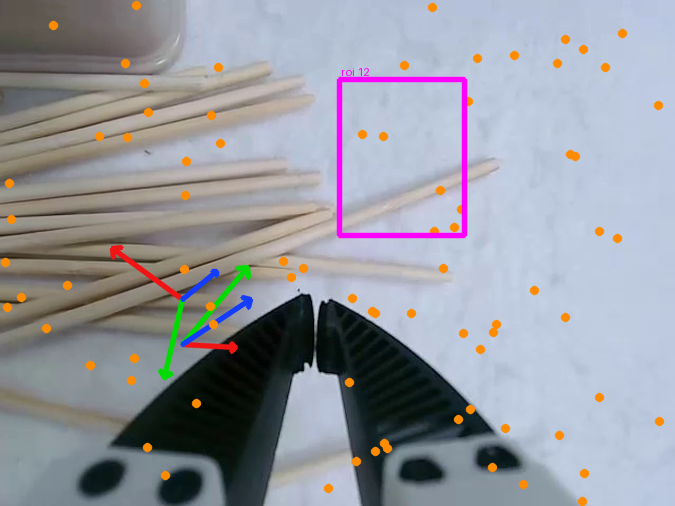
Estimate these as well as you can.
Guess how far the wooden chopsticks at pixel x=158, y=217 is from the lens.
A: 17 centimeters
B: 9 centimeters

A

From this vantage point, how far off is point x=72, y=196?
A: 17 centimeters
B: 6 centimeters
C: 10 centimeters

A

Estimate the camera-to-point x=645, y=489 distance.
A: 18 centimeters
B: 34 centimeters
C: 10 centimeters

A

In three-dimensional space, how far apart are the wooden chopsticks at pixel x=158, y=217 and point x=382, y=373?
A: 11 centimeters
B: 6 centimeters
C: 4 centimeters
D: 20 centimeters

A

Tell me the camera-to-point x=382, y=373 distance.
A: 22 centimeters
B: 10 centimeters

B

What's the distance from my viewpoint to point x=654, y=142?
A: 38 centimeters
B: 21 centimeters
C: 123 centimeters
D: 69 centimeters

B

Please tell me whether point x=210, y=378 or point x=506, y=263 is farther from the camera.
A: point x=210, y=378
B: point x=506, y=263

B

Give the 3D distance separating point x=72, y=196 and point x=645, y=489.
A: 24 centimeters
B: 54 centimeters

A

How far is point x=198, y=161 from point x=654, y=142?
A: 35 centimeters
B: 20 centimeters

B

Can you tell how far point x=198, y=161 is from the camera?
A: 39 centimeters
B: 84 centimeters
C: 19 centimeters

C

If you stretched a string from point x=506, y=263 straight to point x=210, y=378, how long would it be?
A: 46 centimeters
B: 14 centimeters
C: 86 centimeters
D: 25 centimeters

B

